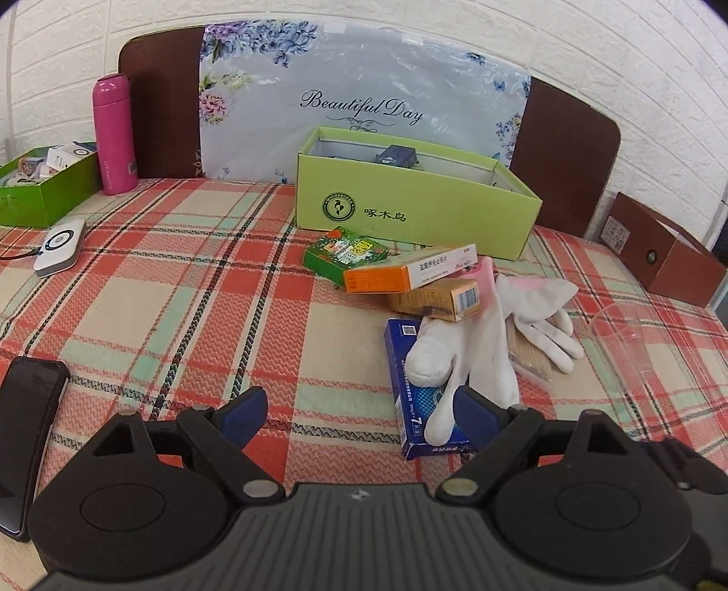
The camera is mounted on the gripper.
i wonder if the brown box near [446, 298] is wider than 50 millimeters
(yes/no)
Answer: no
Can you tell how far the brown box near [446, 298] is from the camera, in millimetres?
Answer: 233 millimeters
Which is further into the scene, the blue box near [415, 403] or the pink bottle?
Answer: the pink bottle
